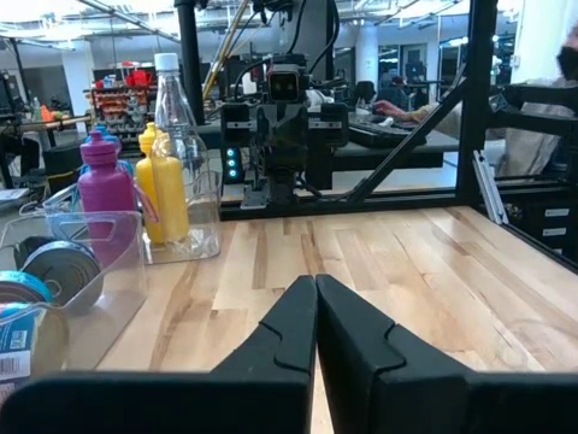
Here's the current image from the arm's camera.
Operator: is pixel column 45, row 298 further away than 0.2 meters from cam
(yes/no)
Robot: yes
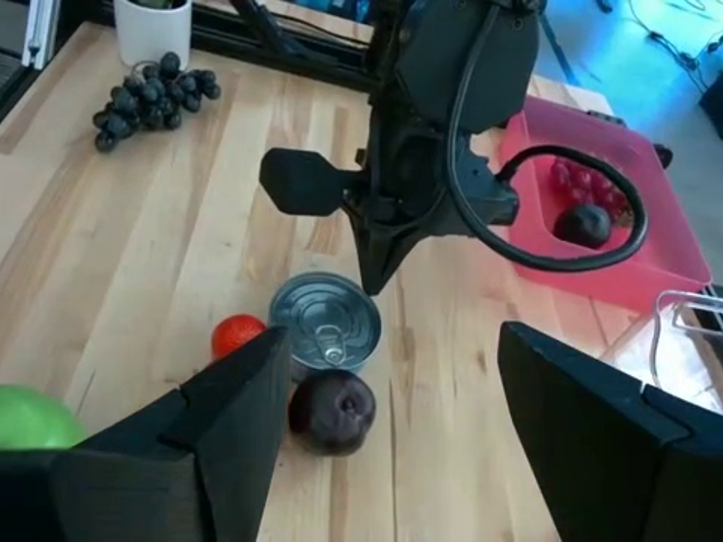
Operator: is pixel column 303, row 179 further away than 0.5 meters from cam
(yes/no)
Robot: no
